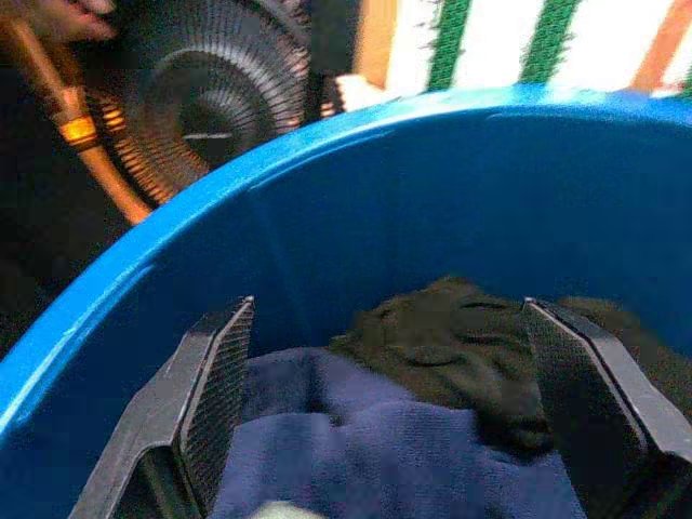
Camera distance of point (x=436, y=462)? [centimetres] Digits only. 14.1
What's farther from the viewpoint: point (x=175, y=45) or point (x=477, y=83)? point (x=175, y=45)
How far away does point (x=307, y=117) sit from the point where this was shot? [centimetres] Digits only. 39.9
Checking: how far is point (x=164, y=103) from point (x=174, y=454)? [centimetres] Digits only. 56.6
